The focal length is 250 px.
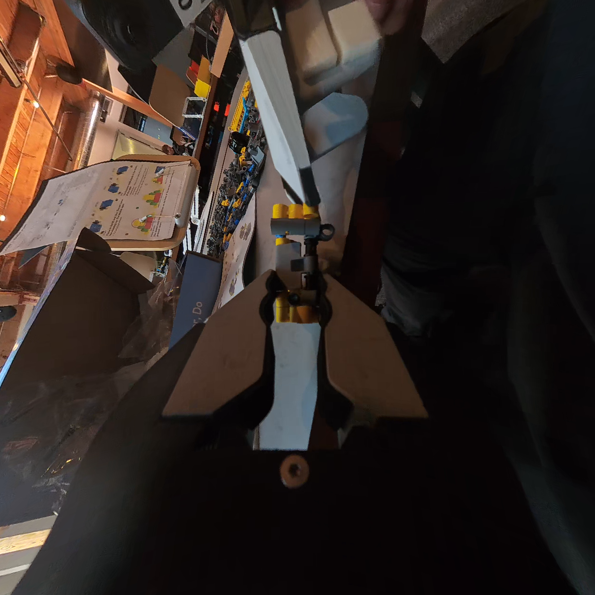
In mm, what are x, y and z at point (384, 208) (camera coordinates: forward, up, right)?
(155, 55, 54)

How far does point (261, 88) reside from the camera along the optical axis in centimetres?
10.4

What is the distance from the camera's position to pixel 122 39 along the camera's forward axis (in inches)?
5.80

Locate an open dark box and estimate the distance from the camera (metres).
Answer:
[71, 309], 0.325 metres

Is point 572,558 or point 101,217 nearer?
point 572,558

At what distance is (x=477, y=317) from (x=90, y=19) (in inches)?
12.69

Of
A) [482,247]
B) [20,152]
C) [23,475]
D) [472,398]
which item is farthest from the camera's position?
[20,152]

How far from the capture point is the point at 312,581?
0.124ft

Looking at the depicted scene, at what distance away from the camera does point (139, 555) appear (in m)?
0.040

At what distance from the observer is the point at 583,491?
0.106 m

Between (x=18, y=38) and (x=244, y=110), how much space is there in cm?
637.9

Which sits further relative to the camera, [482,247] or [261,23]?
[482,247]

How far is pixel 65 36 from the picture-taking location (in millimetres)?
4277

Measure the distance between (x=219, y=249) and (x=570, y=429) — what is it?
44.4 centimetres

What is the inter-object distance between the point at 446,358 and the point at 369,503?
8.08 inches

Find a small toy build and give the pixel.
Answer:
[297, 257]

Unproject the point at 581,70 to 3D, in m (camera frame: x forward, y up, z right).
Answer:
(0.137, 0.124, 0.155)

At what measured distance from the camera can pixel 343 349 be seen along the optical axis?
0.271 ft

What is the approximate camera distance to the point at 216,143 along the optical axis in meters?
1.978
